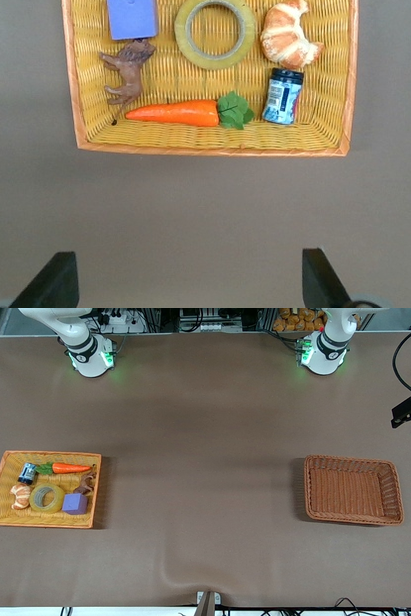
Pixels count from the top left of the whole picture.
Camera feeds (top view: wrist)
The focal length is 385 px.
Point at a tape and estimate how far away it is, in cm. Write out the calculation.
Location: (181, 31)
Edges: (174, 29), (254, 29)
Apparent size = 254 - 174 = 80 px
Actual size ≈ 11.6 cm
Depth = focal length · actual size / apparent size = 385 · 11.6 / 80 = 55.8 cm
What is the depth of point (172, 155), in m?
0.606
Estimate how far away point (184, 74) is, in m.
0.583
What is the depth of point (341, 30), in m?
0.533
